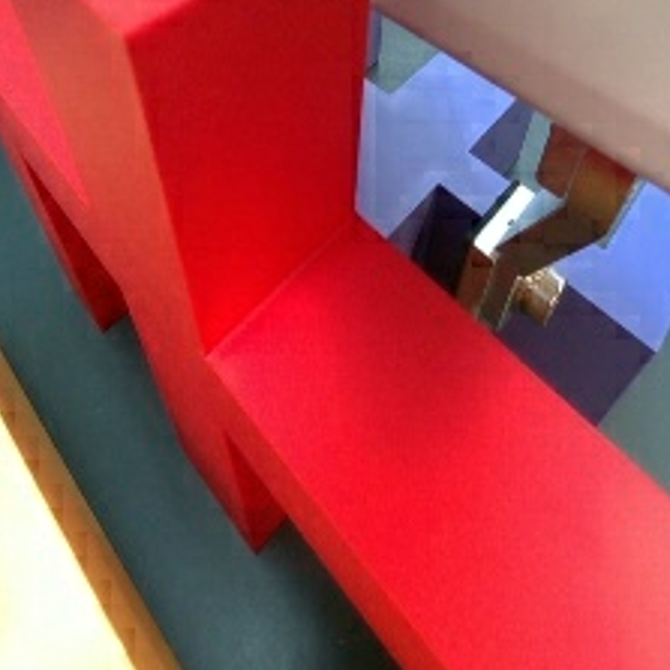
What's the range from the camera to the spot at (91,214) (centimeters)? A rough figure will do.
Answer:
Close to 8 centimeters.
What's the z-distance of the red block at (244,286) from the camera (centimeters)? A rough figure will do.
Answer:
6 centimeters from the camera.
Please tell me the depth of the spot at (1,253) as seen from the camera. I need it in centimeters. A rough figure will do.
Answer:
Close to 16 centimeters.
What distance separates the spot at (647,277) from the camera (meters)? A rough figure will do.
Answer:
0.12 meters.
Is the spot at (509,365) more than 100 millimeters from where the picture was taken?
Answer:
no
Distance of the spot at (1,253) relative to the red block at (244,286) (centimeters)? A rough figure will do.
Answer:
Somewhere around 14 centimeters.
